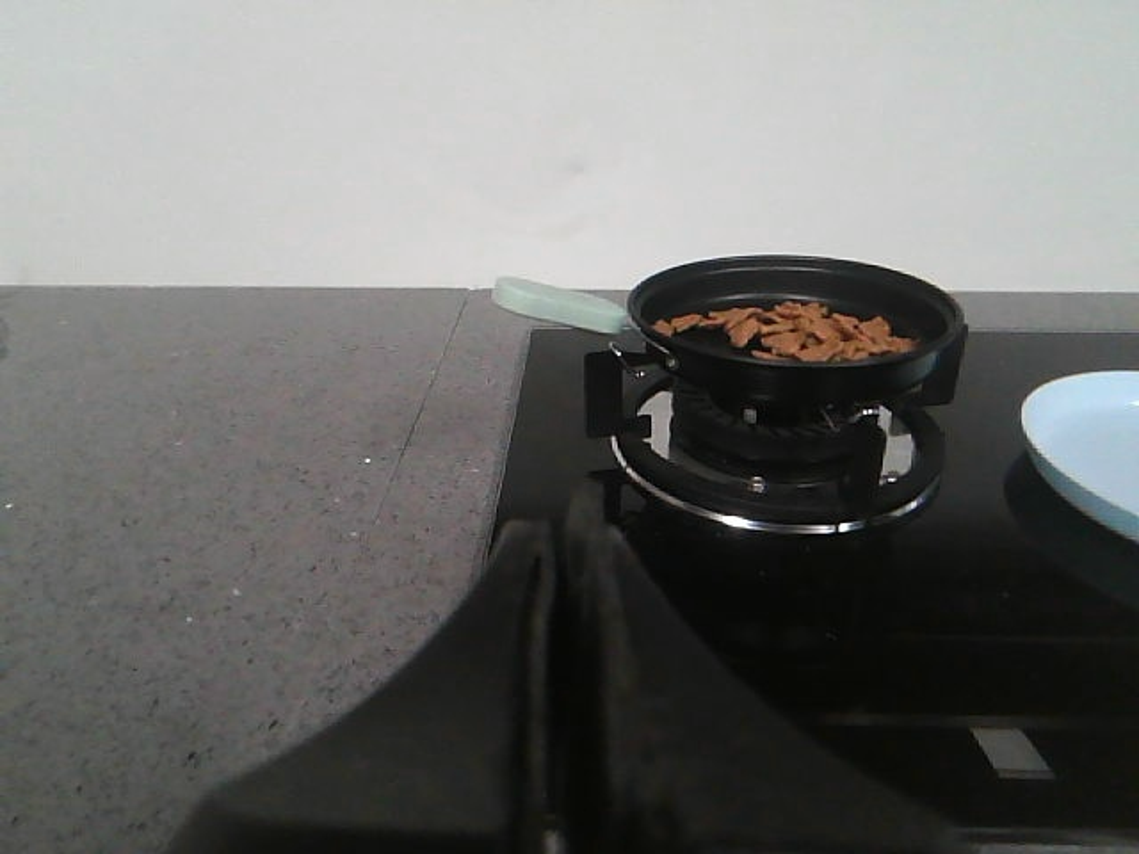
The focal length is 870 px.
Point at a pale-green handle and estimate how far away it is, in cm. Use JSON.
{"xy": [527, 298], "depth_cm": 38.1}
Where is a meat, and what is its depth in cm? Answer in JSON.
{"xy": [792, 330], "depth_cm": 45.2}
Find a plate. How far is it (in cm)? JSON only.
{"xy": [1081, 417], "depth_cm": 49.2}
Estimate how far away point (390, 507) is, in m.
0.445
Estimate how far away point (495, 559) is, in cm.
10.7
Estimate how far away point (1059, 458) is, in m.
0.466
